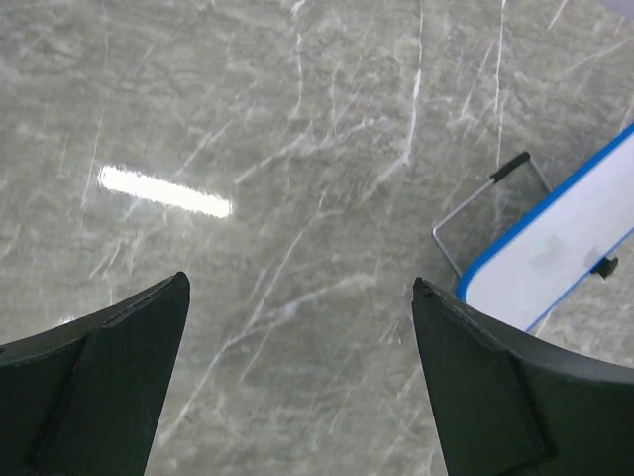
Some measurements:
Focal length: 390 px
From the camera, how far is point (568, 308)? Report lengths in cm. Answer: 45 cm.
In terms of depth, which comes first from the camera: point (172, 14) or point (410, 388)? Answer: Point (172, 14).
camera to point (324, 380) distance pls
Report lengths in cm. Answer: 38 cm.
